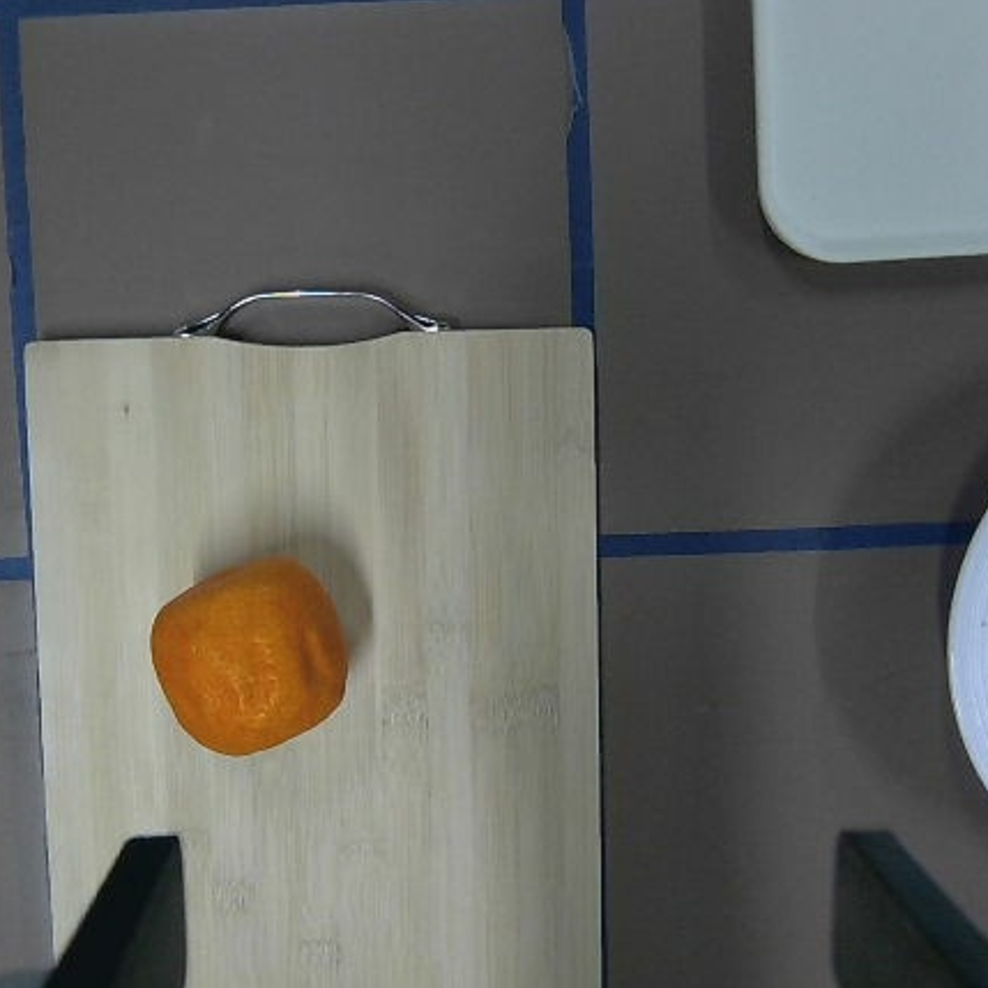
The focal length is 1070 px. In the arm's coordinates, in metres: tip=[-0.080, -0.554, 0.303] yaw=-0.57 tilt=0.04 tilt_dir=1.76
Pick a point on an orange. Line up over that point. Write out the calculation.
Orange: at (249, 655)
Where the gripper would land: (464, 562)
Error right in the image ~ -0.081 m
Error up in the image ~ -0.024 m
Image right, in the arm's axes = (cos(yaw), sin(yaw)) = (cos(-0.57), sin(-0.57)) = (0.842, -0.540)
Image up, in the arm's axes = (-sin(yaw), cos(yaw)) = (0.540, 0.842)
Move = error right * image right + error up * image up = -0.081 * (0.842, -0.540) + (-0.024) * (0.540, 0.842) = (-0.081, 0.024) m
Goal = tip + move = (-0.080, -0.554) + (-0.081, 0.024) = (-0.161, -0.530) m
Distance to move = sqrt((-0.081)**2 + 0.024**2) = 0.084 m
Lined up before the move (within 0.02 m)? 0.084 >= 0.02, so no
